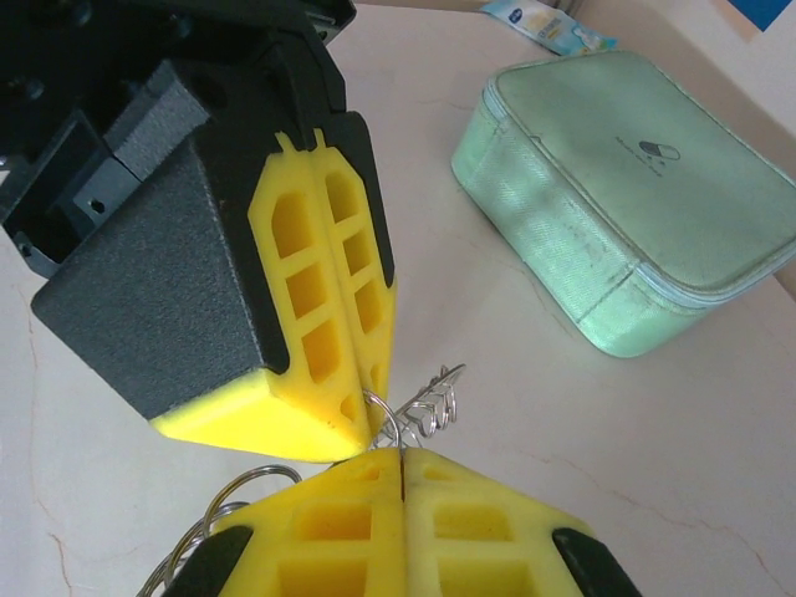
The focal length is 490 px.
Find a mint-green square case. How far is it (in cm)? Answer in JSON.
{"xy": [642, 212], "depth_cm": 35.9}
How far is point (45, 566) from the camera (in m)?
0.235
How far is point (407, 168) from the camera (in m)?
0.450
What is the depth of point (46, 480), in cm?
25.3
